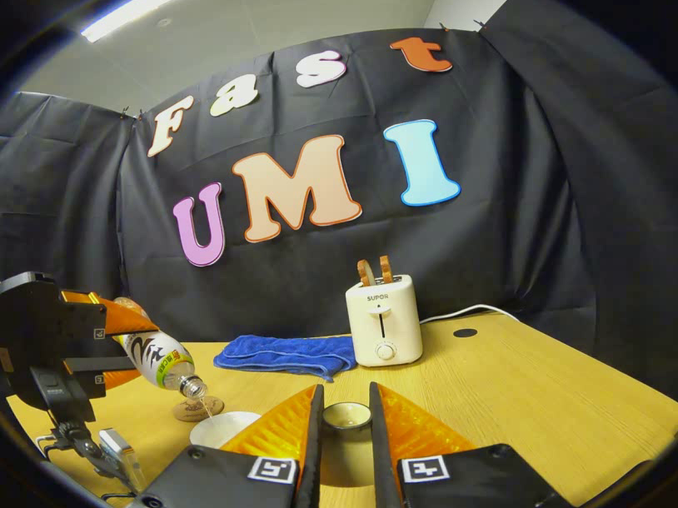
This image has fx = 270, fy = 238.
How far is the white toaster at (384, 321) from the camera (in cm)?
48.9
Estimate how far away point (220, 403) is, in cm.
36.0
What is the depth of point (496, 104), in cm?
58.0
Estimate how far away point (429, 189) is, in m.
0.710
